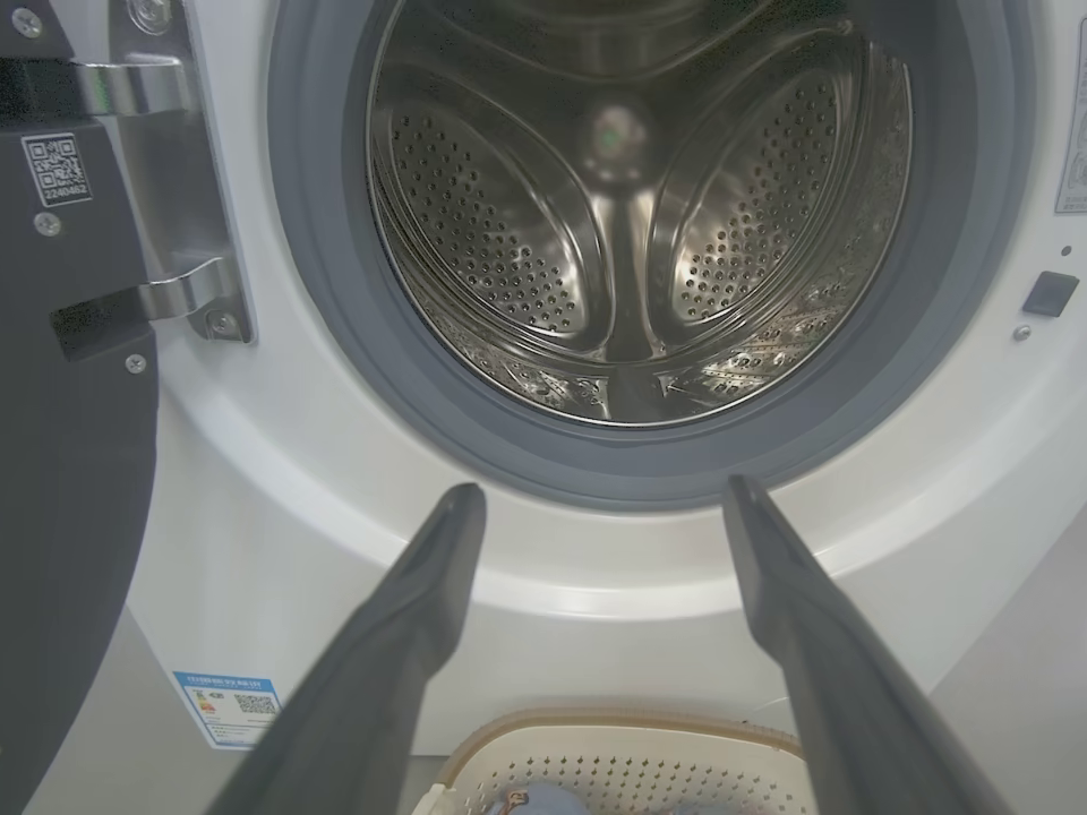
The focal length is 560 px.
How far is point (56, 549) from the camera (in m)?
0.19
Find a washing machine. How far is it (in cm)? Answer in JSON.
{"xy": [591, 256], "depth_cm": 58.8}
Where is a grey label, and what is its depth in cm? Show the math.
Pixel: (53, 156)
Opposite edges: (46, 135), (67, 203)
Apparent size = sqrt((67 - 46)**2 + (203 - 135)**2) = 71 px
Actual size ~ 2.0 cm
Depth = focal length * actual size / apparent size = 560 * 2.0 / 71 = 15.8 cm
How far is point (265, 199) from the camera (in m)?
0.23
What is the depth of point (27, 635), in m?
0.18
